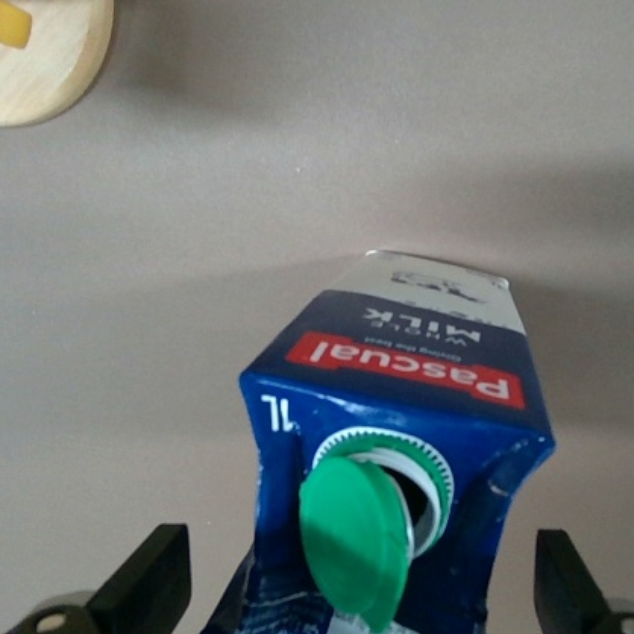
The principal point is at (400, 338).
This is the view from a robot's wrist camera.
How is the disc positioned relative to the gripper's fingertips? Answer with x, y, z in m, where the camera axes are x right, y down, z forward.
(-0.167, -0.199, 0.122)
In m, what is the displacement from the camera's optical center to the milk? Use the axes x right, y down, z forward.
(-0.001, 0.018, 0.128)
